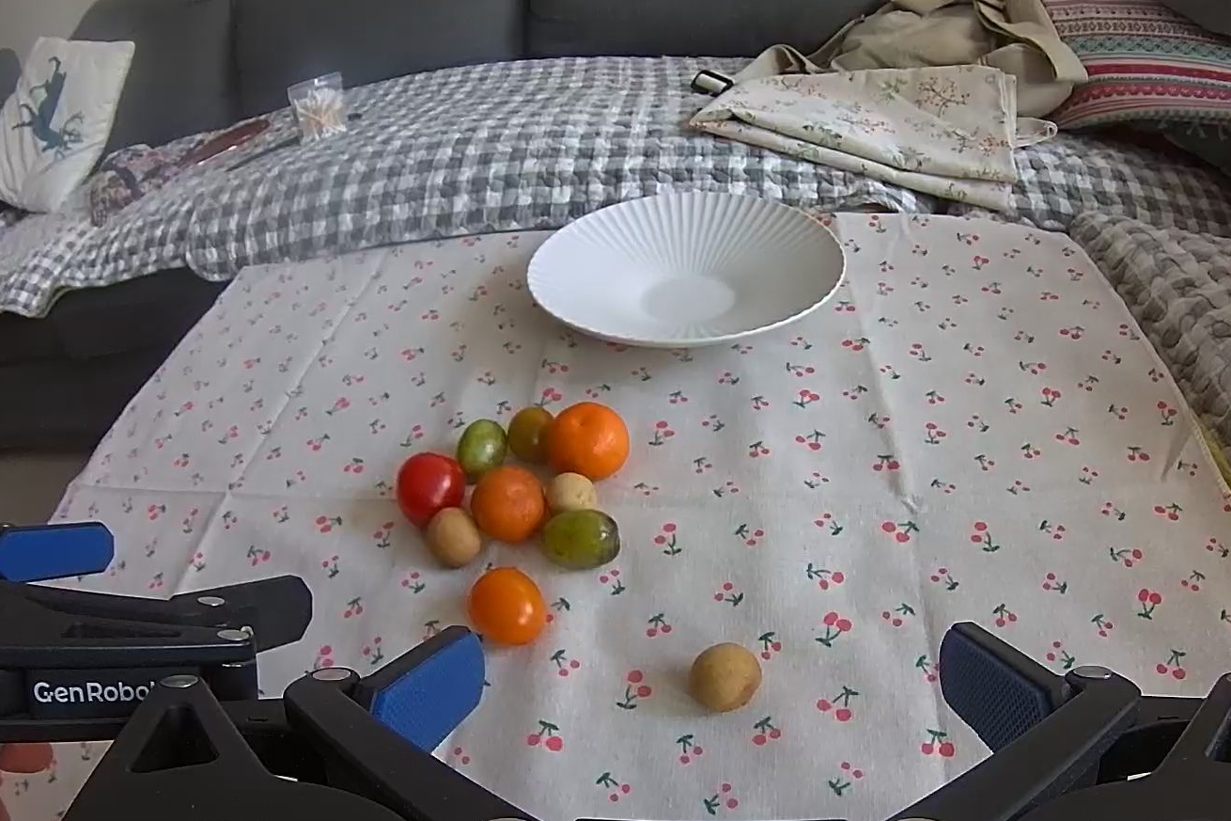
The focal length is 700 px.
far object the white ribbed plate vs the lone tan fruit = white ribbed plate
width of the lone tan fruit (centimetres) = 2.9
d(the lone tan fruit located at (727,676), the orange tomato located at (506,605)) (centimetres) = 9.8
